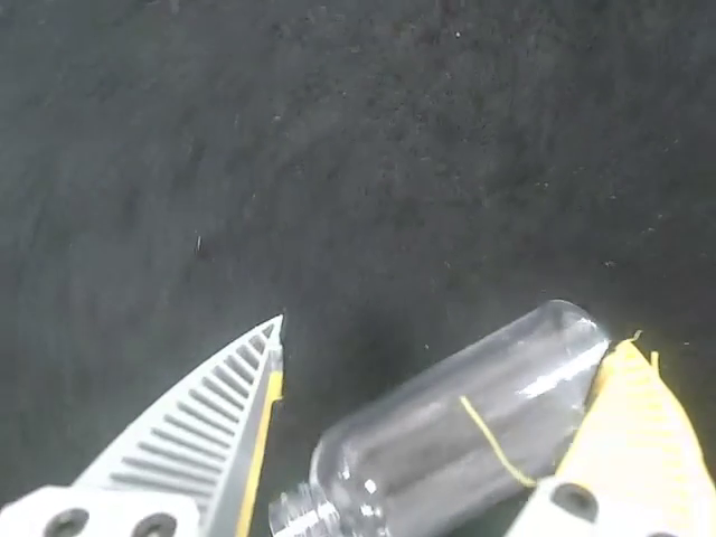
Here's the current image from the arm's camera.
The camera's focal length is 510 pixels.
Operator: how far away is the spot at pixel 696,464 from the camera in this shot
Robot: 8.9 cm.
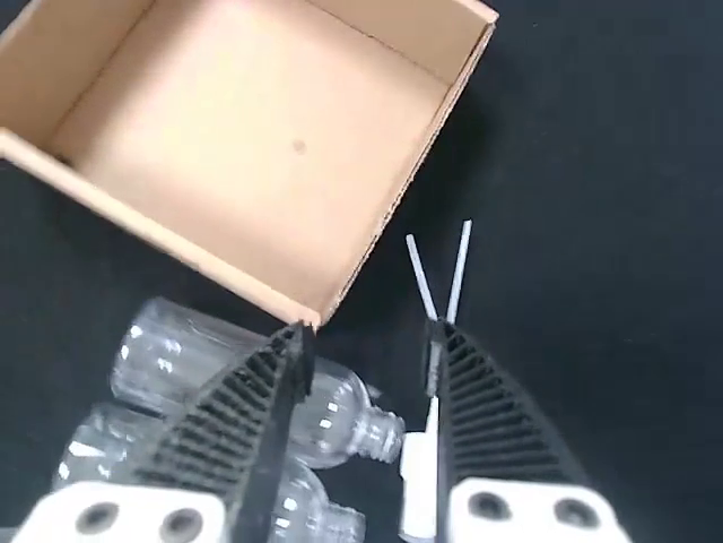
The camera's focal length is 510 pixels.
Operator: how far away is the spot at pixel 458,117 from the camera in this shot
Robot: 25.5 cm.
